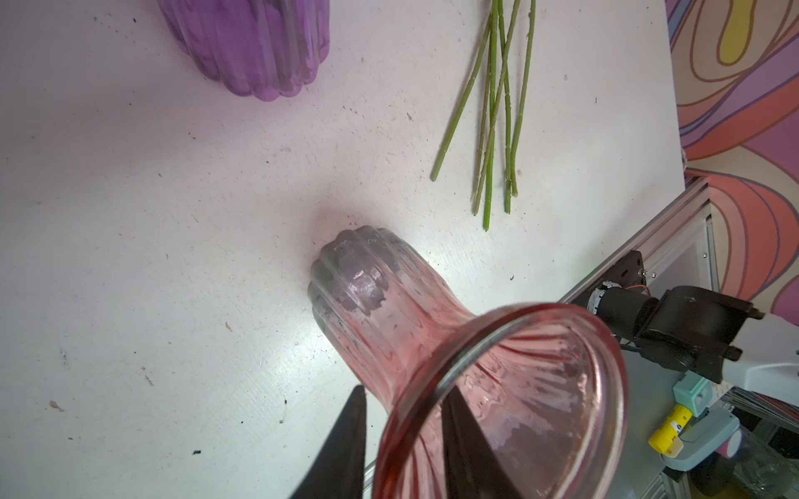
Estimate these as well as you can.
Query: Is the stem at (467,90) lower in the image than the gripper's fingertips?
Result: No
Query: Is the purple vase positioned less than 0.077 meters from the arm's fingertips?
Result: No
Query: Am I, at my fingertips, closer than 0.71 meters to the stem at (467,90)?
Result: Yes
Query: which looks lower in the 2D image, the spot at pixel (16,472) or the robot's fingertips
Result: The spot at pixel (16,472)
